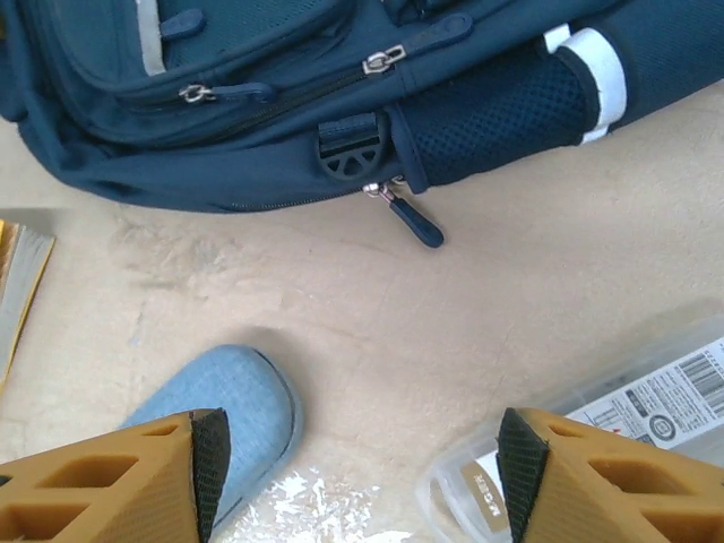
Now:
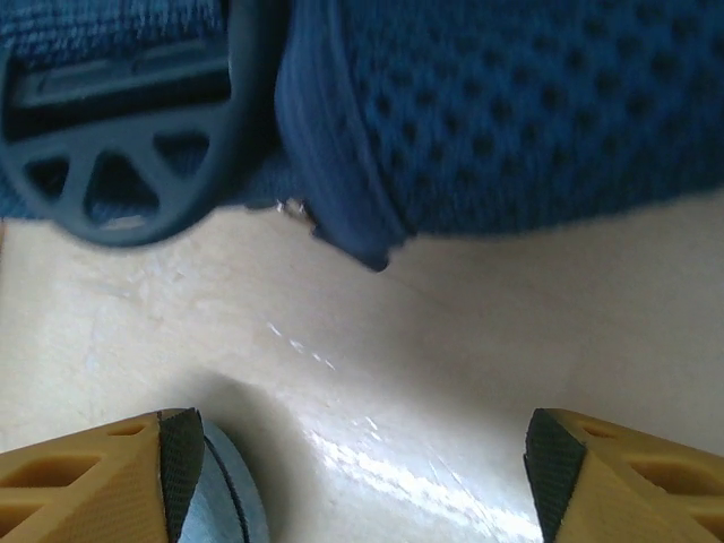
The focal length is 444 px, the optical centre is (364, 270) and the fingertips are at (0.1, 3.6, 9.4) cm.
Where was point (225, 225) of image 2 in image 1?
[261, 232]
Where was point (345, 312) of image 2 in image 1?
[347, 271]
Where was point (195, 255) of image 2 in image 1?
[237, 252]
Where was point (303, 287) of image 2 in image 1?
[318, 262]
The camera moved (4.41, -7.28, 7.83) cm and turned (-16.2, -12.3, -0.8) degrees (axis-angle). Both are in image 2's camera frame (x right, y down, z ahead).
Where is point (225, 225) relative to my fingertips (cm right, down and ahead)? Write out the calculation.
Match in image 1: (261, 232)
Lens distortion: small
With the camera's turn undone = (261, 232) rotated by (16.2, 12.3, 0.8) degrees = (357, 100)
Disparity in x = 357 - 225 = 132 px
Pixels from centre = 357 - 364 = -7 px
Depth = (focal length * move right - pixels from centre * move ahead) / disparity = (444 * 4.41 - (-7) * 7.83) / 132 = (1958.04 - (-54.81)) / 132 = 2012.85 / 132 = 15.2 cm
Right of the camera = (x - centre x) * depth / focal length = (225 - 364) * 15.2 / 444 = -4.8 cm
Down from the camera = (y - centre y) * depth / focal length = (225 - 270) * 15.2 / 444 = -1.5 cm
From the fingertips = (right, down, depth) - fingertips = (-4.8, -1.5, 15.2) - (0.1, 3.6, 9.4) = (-4.9, -5.1, 5.8) cm
Between the fingers? no
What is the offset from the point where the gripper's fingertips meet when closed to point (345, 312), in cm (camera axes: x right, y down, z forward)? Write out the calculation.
Match in image 1: (347, 271)
Lens distortion: small
With the camera's turn undone = (347, 271) rotated by (16.2, 12.3, 0.8) degrees = (446, 141)
Disparity in y = 141 - 312 = -171 px
Pixels from centre = 141 - 270 = -129 px
Depth = (focal length * move down - pixels from centre * move ahead) / disparity = (444 * (-7.28) - (-129) * 7.83) / (-171) = (-3232.32 - (-1010.07)) / (-171) = -2222.25 / (-171) = 13.0 cm
Right of the camera = (x - centre x) * depth / focal length = (345 - 364) * 13.0 / 444 = -0.6 cm
Down from the camera = (y - centre y) * depth / focal length = (312 - 270) * 13.0 / 444 = 1.2 cm
From the fingertips = (right, down, depth) - fingertips = (-0.6, 1.2, 13.0) - (0.1, 3.6, 9.4) = (-0.7, -2.4, 3.6) cm
Between the fingers? no
